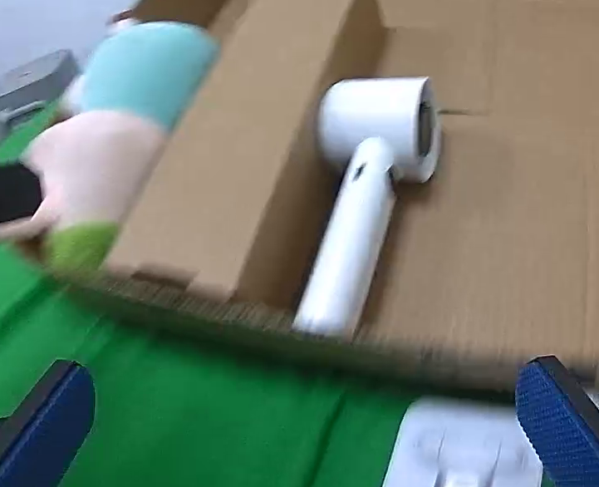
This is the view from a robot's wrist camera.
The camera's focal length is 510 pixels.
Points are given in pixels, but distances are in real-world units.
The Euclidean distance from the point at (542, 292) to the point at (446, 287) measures 2.0 in.
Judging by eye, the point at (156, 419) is 10.1 in from the camera.
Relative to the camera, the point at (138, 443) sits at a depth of 9.8 in.
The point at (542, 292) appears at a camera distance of 9.6 in.
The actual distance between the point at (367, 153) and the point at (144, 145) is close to 5.3 in.
